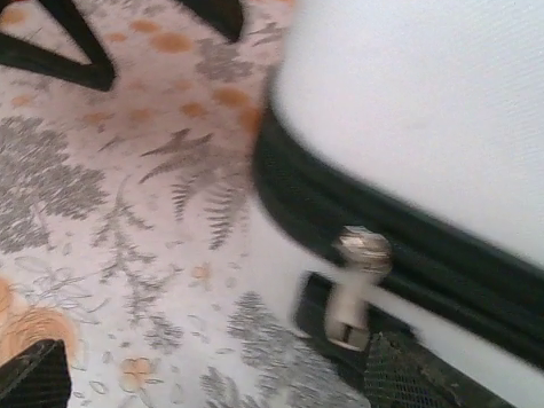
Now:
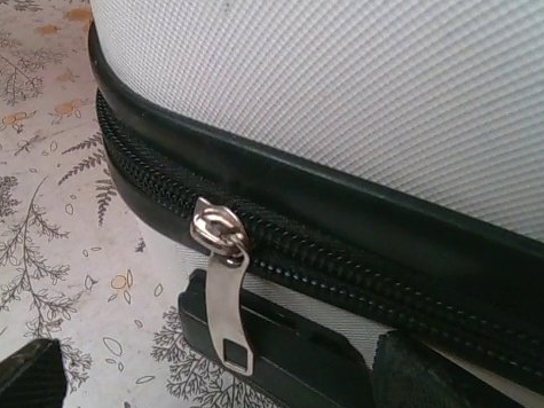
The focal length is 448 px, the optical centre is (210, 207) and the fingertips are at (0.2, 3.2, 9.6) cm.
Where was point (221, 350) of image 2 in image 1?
[336, 331]
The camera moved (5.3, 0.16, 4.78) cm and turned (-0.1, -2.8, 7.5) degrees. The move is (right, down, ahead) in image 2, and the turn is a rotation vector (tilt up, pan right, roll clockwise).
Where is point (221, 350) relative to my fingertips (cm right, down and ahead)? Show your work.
Match in image 1: (336, 331)
Lens distortion: small
Corrected for the turn = (336, 331) rotated by (0.1, 2.8, -7.5) degrees = (375, 313)
Disparity in x = 375 - 221 = 154 px
Pixels from centre = 375 - 210 = 165 px
Depth = (focal length * move right - pixels from centre * move ahead) / disparity = (448 * 5.3 - 165 * 4.78) / 154 = (2374.4 - 788.7) / 154 = 1585.7 / 154 = 10.3 cm
Right of the camera = (x - centre x) * depth / focal length = (221 - 210) * 10.3 / 448 = 0.3 cm
Down from the camera = (y - centre y) * depth / focal length = (350 - 207) * 10.3 / 448 = 3.3 cm
From the fingertips = (right, down, depth) - fingertips = (0.3, 3.3, 10.3) - (0.2, 3.2, 9.6) = (0.1, 0.1, 0.7) cm
Between the fingers? maybe
